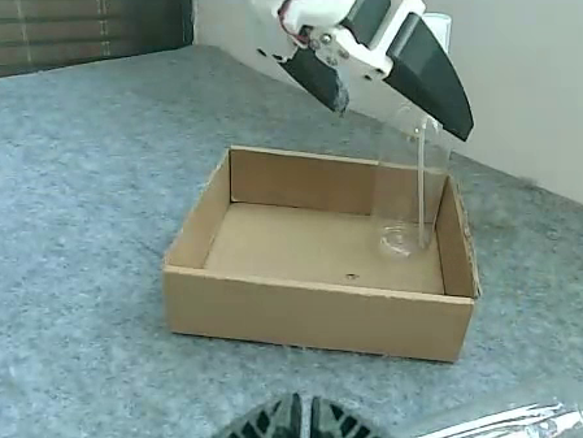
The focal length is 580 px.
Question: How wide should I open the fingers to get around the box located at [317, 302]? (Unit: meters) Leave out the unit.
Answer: 0.157

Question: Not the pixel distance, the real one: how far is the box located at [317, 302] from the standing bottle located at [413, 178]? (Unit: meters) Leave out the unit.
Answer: 0.117

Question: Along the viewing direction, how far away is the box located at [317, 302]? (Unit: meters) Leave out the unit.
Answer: 0.283

